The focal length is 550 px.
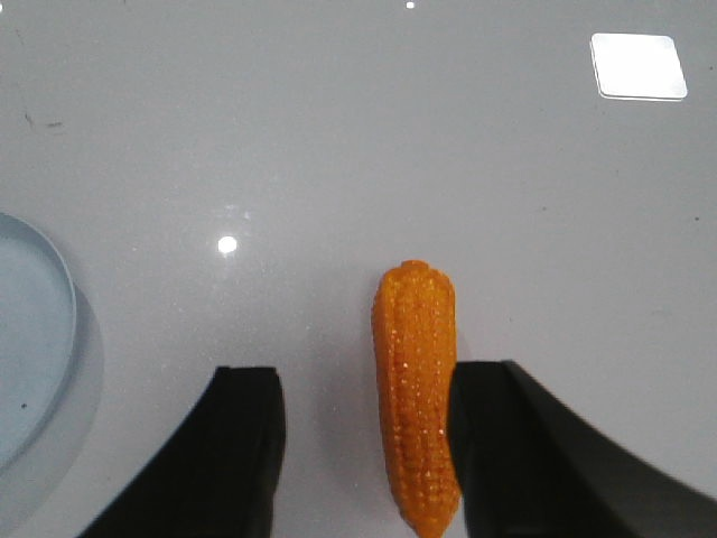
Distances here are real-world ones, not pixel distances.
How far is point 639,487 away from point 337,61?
404 mm

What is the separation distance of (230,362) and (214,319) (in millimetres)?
29

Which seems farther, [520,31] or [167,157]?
[520,31]

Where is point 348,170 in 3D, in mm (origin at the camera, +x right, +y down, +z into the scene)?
(-4, -59, 383)

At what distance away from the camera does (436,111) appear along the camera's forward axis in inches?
16.07

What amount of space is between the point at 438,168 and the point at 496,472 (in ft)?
1.03

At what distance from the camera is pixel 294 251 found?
353 millimetres

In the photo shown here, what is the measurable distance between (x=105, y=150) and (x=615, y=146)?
35.9 cm

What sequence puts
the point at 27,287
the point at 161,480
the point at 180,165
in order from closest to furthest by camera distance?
the point at 161,480 < the point at 27,287 < the point at 180,165

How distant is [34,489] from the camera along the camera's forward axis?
288mm

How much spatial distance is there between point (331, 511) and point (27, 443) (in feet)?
0.55

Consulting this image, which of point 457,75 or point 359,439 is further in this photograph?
point 457,75

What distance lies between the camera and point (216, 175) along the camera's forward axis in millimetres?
380

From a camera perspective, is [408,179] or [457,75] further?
[457,75]

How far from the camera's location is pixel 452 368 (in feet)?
0.92

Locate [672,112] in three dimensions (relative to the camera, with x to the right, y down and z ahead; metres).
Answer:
(0.233, -0.105, 0.408)

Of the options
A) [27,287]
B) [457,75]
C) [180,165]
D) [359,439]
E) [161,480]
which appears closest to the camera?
[161,480]

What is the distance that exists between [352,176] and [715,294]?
23.9 centimetres

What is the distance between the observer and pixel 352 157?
1.274ft

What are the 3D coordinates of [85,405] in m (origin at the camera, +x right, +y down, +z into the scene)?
(-0.149, 0.082, 0.308)

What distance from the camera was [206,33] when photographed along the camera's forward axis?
0.44 metres

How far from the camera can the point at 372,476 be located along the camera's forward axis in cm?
29.4

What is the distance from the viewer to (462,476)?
0.10m
